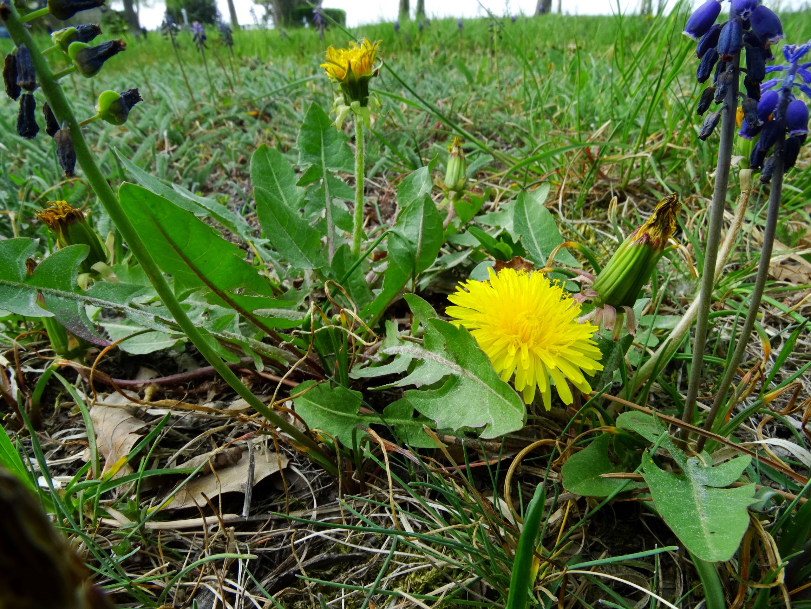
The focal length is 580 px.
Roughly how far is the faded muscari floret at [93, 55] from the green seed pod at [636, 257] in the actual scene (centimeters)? Straight line: 11.7 cm.
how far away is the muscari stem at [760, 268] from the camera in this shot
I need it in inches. It's 4.7 in away.
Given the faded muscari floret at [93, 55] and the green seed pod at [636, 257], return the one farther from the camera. The green seed pod is farther.
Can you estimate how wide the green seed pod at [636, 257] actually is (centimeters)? About 1.0 cm.
